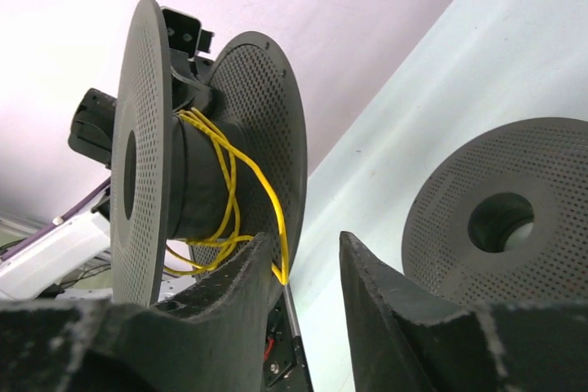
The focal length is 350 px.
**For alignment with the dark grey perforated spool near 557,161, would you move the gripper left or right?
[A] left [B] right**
[B] right

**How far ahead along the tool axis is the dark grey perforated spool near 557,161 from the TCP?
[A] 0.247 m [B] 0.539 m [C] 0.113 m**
[C] 0.113 m

